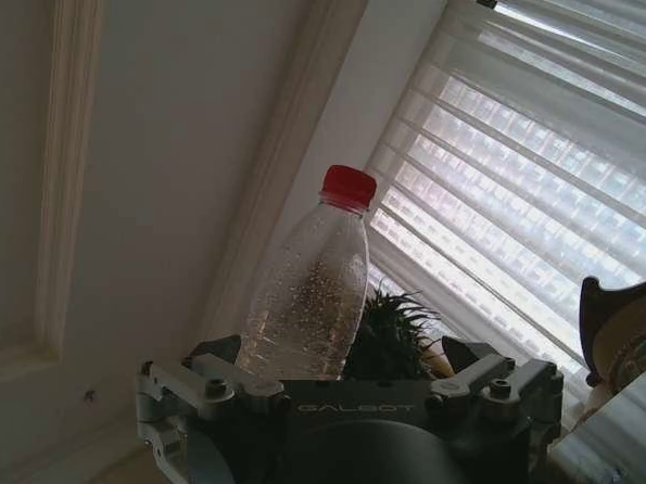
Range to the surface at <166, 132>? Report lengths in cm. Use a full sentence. The distance from the camera to the surface at <166, 132> is 178.1 cm.
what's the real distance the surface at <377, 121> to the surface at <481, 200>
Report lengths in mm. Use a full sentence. The Euclidean distance from the surface at <377, 121> to the surface at <481, 200> measures 770 mm.
